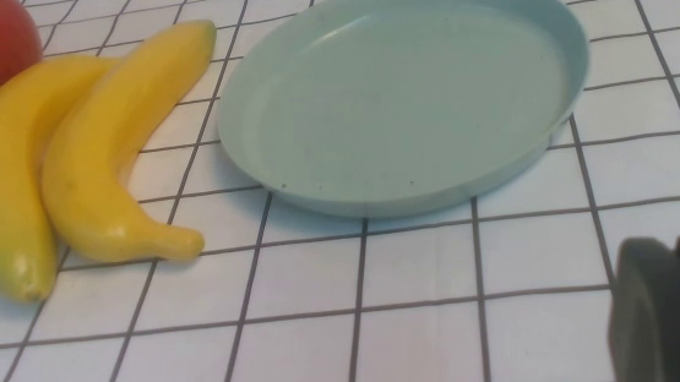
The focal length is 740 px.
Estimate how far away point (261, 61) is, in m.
0.440
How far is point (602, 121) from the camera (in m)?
0.362
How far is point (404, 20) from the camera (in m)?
0.466
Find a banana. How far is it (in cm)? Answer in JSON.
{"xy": [107, 129], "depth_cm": 38.4}
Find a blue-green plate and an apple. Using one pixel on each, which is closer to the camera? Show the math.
Blue-green plate: pixel (407, 93), depth ~ 40.7 cm
Apple: pixel (20, 41), depth ~ 45.1 cm
Depths: 40.7 < 45.1
Answer: blue-green plate
